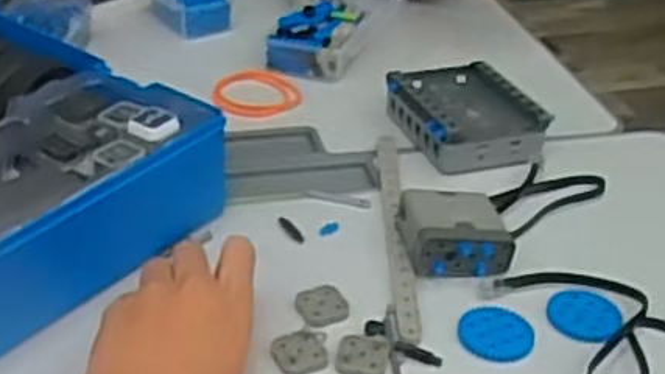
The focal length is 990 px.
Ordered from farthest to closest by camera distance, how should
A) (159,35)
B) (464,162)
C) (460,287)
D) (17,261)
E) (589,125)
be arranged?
1. (159,35)
2. (589,125)
3. (464,162)
4. (460,287)
5. (17,261)

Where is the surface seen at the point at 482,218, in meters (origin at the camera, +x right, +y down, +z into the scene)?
(0.086, 0.018, 0.576)

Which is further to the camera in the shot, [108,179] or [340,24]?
[340,24]

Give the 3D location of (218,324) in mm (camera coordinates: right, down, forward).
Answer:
(-53, 64, 462)

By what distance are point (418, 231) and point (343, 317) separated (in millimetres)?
67

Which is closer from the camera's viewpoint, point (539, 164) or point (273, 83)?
point (539, 164)

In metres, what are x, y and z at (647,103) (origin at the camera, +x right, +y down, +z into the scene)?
(0.650, -0.173, 2.077)

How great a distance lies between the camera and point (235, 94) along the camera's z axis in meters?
0.734

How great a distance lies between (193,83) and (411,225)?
0.297 meters

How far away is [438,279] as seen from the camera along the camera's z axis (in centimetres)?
56.3

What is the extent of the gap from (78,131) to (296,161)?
0.523ft

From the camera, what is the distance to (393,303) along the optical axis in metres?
0.539

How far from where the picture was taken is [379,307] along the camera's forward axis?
0.536 meters

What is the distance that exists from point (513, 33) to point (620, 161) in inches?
8.87

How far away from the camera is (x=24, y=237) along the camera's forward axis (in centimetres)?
47.8

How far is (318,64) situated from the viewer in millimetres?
757

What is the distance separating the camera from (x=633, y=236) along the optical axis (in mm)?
602

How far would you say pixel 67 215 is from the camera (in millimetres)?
495

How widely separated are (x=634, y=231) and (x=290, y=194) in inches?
8.28

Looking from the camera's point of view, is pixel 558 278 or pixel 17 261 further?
pixel 558 278

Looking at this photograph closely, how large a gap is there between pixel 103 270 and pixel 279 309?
10.0cm

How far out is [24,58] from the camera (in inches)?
24.55

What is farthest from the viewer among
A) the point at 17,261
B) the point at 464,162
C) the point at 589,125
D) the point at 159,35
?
the point at 159,35
